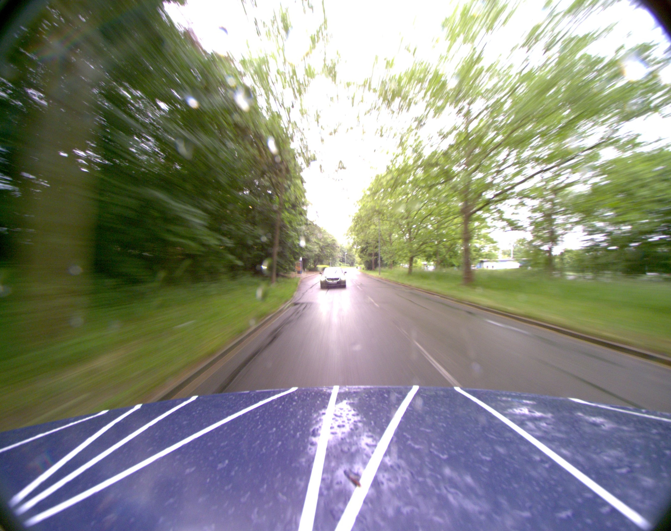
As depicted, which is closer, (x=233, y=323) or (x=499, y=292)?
(x=233, y=323)

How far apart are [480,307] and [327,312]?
18.1 feet

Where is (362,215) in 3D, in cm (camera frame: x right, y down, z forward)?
(271, -554, 2474)

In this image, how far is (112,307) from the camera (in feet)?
18.2

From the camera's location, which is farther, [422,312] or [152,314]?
[422,312]

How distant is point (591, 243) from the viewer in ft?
89.4

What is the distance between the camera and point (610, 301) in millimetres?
7169

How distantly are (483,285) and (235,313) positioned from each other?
12199mm

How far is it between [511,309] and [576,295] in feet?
10.8

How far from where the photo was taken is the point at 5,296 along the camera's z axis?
4242 mm

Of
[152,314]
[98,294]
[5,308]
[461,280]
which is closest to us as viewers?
[5,308]

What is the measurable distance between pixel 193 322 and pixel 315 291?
1026 centimetres

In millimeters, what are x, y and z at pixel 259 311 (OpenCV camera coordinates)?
(-2484, 1387, 7563)

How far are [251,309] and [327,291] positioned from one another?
8165 millimetres

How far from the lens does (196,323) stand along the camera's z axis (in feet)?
18.7

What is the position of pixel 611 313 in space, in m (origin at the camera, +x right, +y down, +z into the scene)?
(7.75, 1.29, 6.66)

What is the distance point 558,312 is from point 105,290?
12.4m

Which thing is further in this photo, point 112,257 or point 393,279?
point 393,279

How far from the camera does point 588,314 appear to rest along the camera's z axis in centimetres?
678

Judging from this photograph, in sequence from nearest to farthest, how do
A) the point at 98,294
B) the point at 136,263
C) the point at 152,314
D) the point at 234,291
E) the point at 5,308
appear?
1. the point at 5,308
2. the point at 98,294
3. the point at 152,314
4. the point at 136,263
5. the point at 234,291

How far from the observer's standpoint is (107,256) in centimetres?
611

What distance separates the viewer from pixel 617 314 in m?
6.45

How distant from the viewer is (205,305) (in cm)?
790
